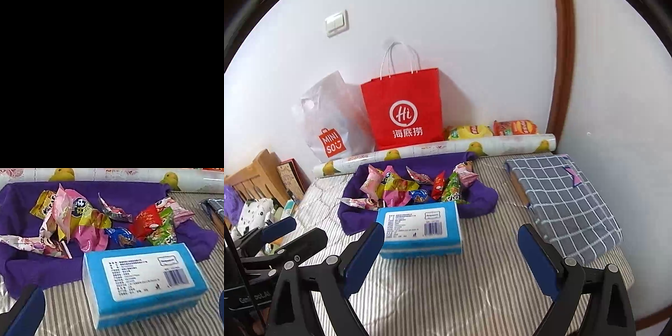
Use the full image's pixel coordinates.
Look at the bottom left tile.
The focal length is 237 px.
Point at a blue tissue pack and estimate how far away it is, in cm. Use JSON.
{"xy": [144, 284], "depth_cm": 28.6}
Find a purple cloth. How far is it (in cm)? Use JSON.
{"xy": [29, 265], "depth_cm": 29.2}
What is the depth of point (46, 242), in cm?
33.4
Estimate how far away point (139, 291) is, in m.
0.278
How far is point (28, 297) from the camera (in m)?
0.096
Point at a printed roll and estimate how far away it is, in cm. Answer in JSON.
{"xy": [83, 181], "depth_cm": 47.4}
